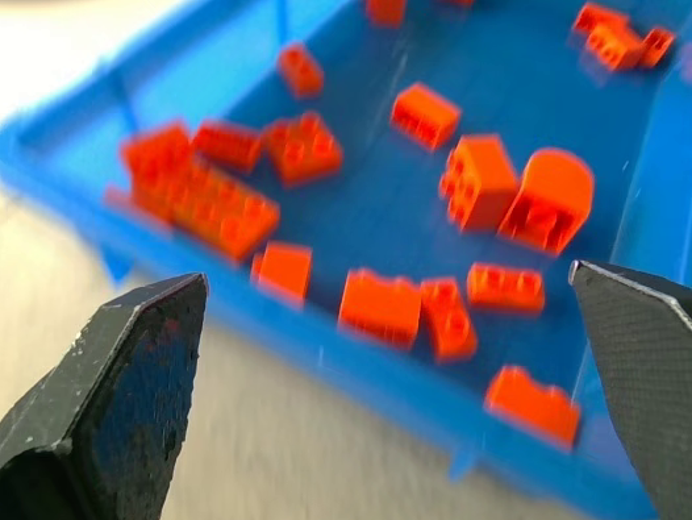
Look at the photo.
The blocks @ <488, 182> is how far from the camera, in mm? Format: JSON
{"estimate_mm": 219}
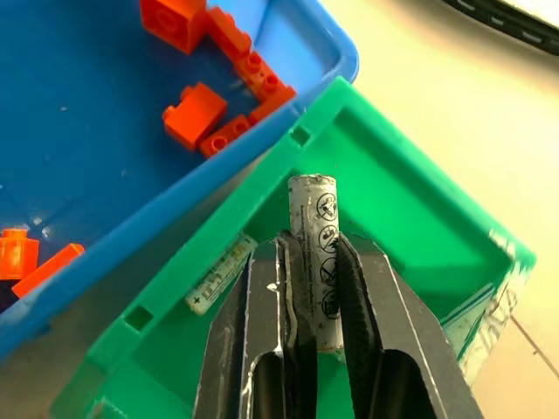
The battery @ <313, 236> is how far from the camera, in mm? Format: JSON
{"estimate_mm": 91}
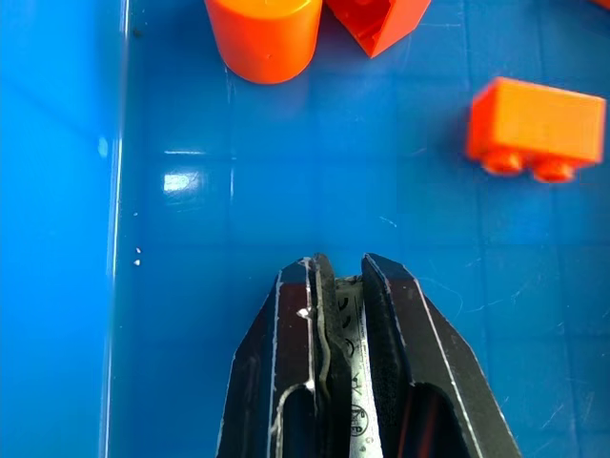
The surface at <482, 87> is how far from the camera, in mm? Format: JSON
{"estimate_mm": 119}
